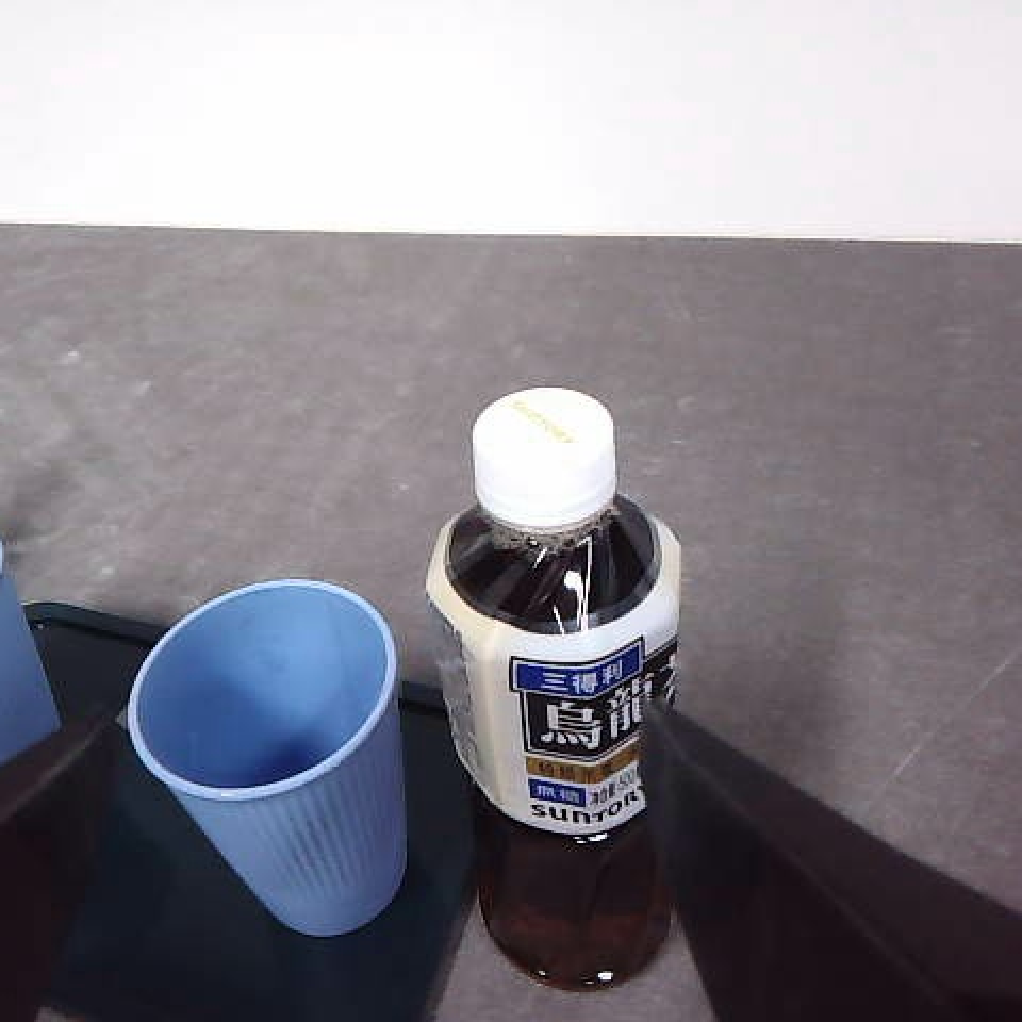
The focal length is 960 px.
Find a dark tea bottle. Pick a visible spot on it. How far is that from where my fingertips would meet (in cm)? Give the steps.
Where the fingertips would meet: pixel (382, 738), depth ≈ 12.3 cm
Dark tea bottle: pixel (561, 682), depth ≈ 21.4 cm
Forward = object depth - fingertip depth = 21.4 - 12.3 = 9.1 cm
Right of the fingertips ≈ 4.0 cm
Down from the fingertips ≈ 0.9 cm
Distance = sqrt(forward^2 + right^2 + down^2) = sqrt(9.1^2 + 4.0^2 + 0.9^2) = 10.0 cm
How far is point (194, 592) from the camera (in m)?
0.48
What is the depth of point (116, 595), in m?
0.49
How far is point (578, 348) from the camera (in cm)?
59.1
